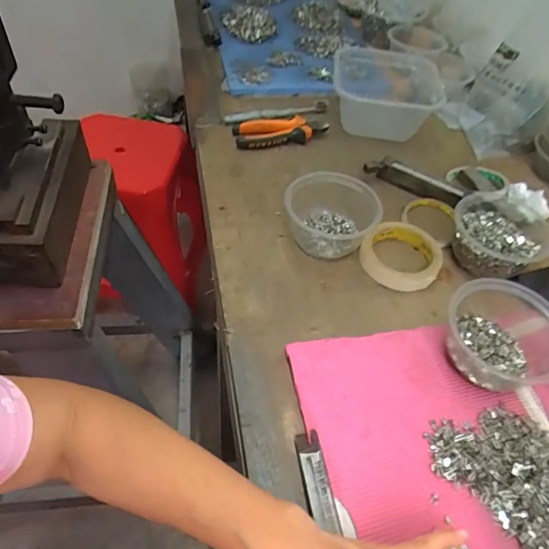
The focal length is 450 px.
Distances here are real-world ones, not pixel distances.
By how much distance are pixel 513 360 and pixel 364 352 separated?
0.498ft

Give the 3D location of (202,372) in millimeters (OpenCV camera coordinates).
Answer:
(-177, 240, 1104)

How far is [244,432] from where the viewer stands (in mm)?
413

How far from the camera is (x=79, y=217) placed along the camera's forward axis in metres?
0.57

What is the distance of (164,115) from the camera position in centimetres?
149.6

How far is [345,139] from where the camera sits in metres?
0.71

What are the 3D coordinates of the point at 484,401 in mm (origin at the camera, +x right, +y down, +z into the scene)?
(204, 123, 438)

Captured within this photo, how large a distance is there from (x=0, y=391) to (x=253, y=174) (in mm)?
438

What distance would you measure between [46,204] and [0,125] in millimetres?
93

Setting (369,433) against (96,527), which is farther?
(96,527)

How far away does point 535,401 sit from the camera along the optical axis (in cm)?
44.6

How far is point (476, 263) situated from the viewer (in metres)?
0.53

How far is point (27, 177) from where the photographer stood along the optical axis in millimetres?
526

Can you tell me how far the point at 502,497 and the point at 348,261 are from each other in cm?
28.9

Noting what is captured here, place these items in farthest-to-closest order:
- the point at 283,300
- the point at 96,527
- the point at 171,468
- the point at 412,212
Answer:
the point at 96,527 > the point at 412,212 > the point at 283,300 > the point at 171,468

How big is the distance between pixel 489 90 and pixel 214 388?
78.7 centimetres

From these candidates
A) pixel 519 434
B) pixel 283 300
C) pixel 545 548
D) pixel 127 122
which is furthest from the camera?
pixel 127 122

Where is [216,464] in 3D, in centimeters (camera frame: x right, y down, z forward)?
(-4.3, 14.1, 33.4)

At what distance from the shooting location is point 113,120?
1107 mm

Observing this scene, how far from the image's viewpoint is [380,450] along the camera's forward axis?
0.41 meters

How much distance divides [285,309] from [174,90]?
1289mm

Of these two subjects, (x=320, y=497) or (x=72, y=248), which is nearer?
(x=320, y=497)

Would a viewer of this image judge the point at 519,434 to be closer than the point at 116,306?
Yes
